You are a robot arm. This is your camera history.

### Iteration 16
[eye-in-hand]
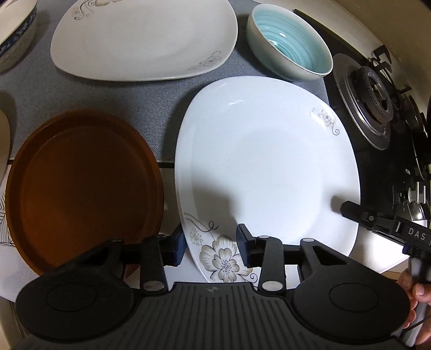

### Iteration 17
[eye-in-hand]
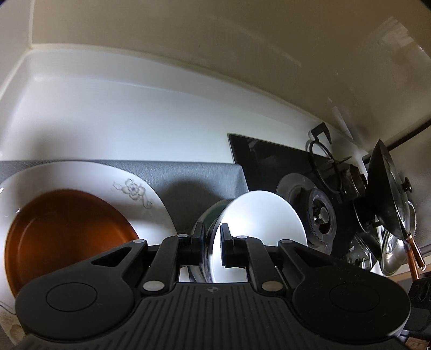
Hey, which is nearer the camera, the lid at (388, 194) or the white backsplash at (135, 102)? white backsplash
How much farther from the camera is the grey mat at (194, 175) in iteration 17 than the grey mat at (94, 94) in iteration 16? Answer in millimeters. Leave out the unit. 120
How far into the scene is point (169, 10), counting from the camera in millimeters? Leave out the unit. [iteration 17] 188
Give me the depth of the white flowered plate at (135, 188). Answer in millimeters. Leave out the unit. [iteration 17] 184
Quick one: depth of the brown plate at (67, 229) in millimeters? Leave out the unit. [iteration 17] 154
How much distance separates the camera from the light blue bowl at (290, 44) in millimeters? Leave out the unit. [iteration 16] 214
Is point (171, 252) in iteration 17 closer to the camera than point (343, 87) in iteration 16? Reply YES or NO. YES
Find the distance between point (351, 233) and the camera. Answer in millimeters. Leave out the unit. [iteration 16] 188
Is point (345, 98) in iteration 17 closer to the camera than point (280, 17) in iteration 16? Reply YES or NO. NO
